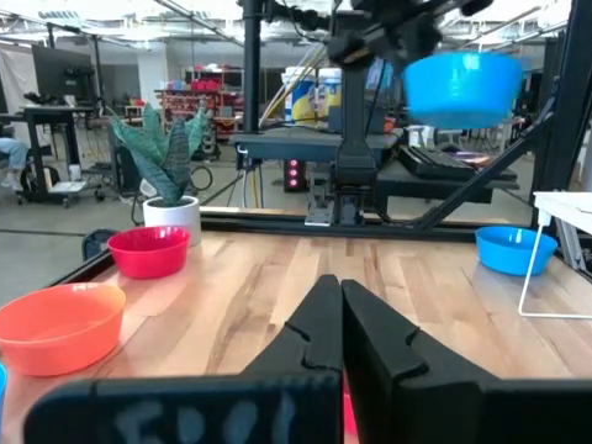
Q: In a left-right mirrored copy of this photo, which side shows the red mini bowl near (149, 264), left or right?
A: right
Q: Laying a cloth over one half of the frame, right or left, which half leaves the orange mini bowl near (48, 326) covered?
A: left
